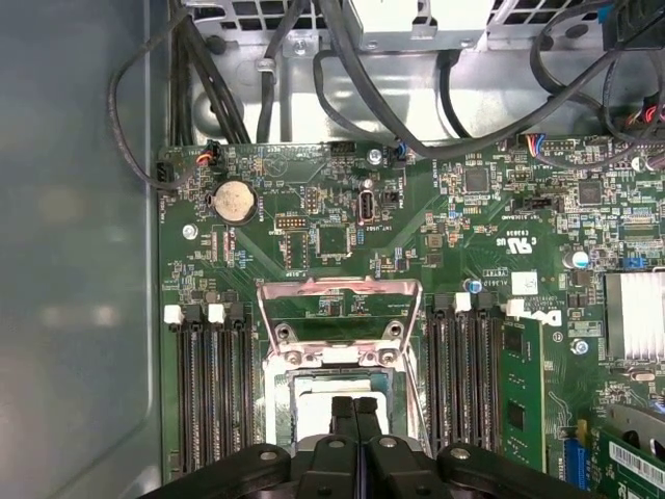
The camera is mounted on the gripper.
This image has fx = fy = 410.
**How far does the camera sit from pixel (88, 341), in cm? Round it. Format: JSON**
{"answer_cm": 15}

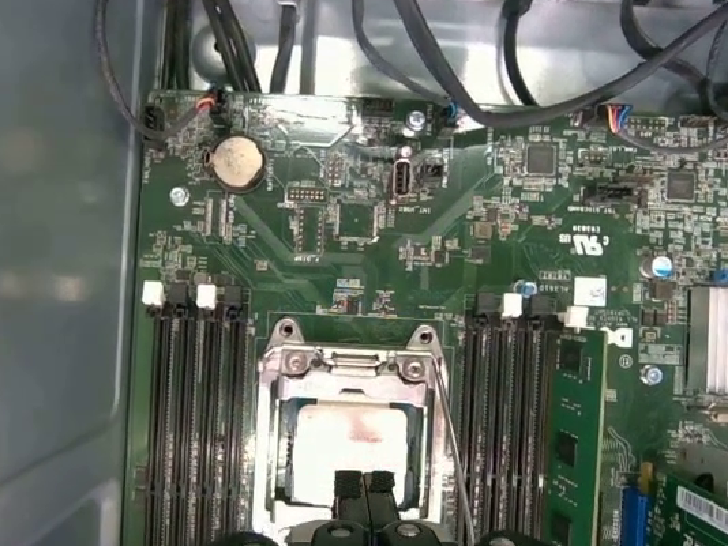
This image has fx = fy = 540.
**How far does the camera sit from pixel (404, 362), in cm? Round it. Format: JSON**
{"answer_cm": 21}

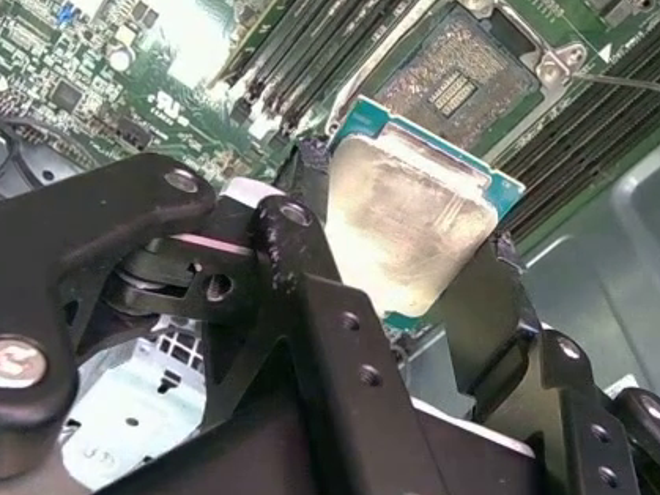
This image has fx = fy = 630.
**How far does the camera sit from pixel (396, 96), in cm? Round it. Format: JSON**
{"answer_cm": 27}

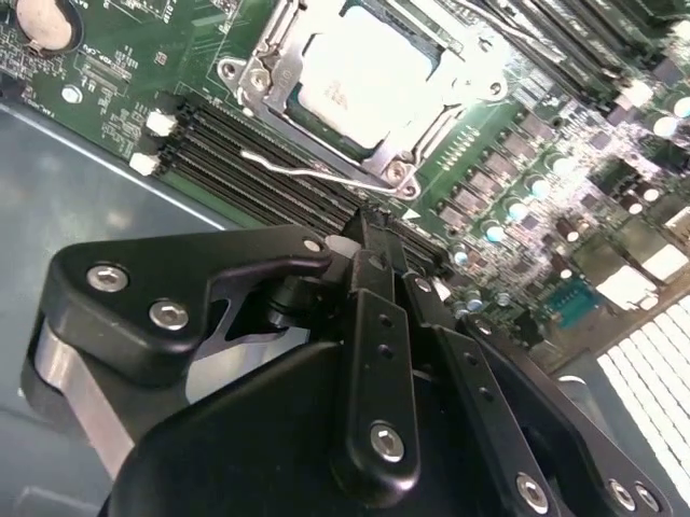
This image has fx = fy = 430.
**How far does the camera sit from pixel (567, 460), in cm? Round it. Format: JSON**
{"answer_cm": 9}

